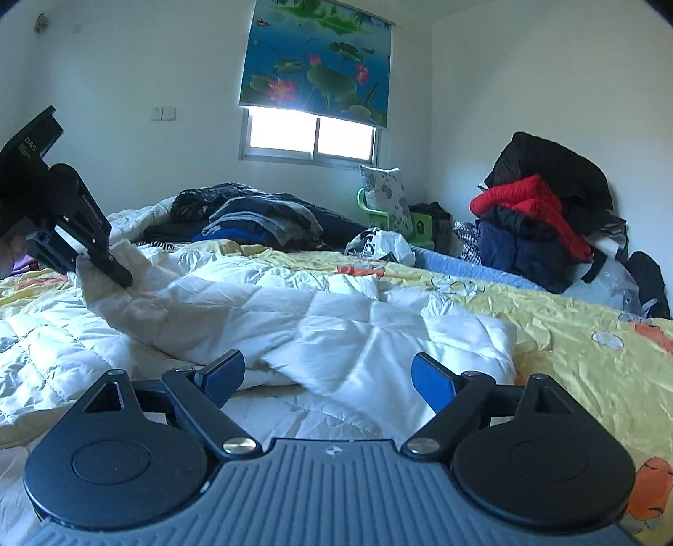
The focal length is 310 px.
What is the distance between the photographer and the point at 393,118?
7.754ft

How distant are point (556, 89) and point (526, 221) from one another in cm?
125.0

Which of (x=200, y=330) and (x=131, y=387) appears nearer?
(x=131, y=387)

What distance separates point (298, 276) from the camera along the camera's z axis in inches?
14.25

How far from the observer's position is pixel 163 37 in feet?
4.616

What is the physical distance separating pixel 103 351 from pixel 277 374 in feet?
0.525

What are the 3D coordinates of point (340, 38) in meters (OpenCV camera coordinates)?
(0.059, -1.947, 1.950)

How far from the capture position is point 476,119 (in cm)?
207.0

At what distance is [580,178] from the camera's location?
1129mm

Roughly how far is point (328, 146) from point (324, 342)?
2.301m

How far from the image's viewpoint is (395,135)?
7.933 feet

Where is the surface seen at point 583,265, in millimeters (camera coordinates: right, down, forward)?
(1192, -79, 1143)

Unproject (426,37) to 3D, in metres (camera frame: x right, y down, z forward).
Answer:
(0.905, -2.367, 2.250)

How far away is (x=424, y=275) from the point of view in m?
0.589

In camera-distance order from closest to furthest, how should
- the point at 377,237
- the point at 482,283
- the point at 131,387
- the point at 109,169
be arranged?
the point at 131,387
the point at 482,283
the point at 377,237
the point at 109,169

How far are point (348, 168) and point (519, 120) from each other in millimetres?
1367

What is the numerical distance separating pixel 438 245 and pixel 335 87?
146.9 cm

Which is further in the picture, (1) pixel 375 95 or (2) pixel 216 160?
(1) pixel 375 95

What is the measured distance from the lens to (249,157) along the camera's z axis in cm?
197.9

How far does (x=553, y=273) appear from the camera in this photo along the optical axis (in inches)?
44.61

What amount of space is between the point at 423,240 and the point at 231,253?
184.9 centimetres

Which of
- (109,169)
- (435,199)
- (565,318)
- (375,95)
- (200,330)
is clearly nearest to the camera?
(200,330)

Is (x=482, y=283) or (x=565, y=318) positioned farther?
(x=482, y=283)
